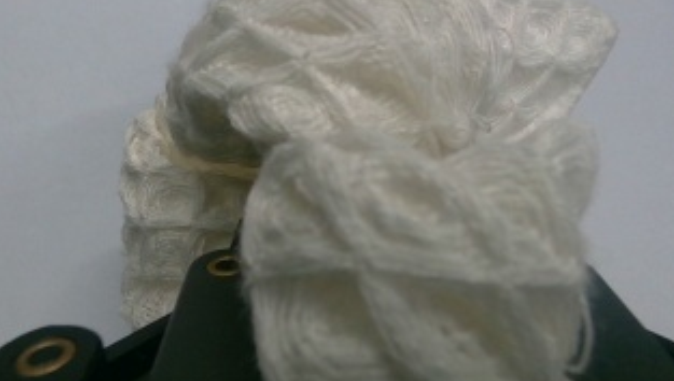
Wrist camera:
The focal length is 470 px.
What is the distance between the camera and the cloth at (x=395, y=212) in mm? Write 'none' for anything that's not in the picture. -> about 60 mm
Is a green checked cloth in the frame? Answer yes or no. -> no
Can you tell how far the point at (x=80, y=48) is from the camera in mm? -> about 175 mm
